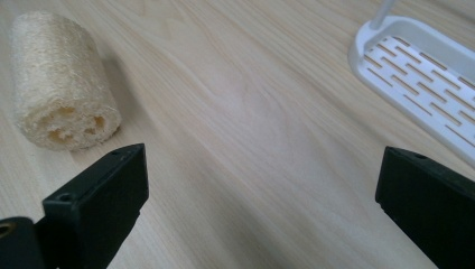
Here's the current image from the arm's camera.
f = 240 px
**If the photo were mistakenly rotated 180 degrees and then flipped left-to-right, which side of centre would the loofah sponge be on, left or right?**
left

**In the picture, is moving to the loofah sponge from the centre a move away from or towards the left edge?**
towards

**If you guide a person facing the camera toward the white tray at (420, 62) by clock directions, with 12 straight ahead, is it closer to 3 o'clock or 9 o'clock?**
9 o'clock

**Were the photo reflected across its horizontal midline, where would the white tray at (420, 62) end up, left or right?**
right

